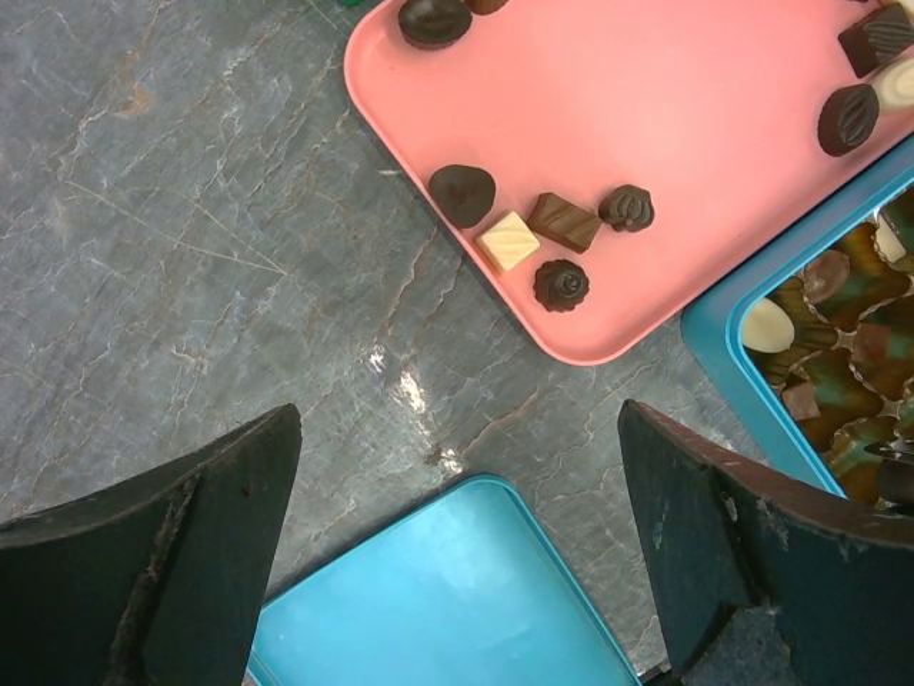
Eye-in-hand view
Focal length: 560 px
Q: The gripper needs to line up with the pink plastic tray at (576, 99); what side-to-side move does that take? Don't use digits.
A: Six centimetres to the right.
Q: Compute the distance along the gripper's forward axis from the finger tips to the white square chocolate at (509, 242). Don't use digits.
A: Fifteen centimetres.
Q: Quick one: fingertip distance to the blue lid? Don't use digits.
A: Twenty-two centimetres.
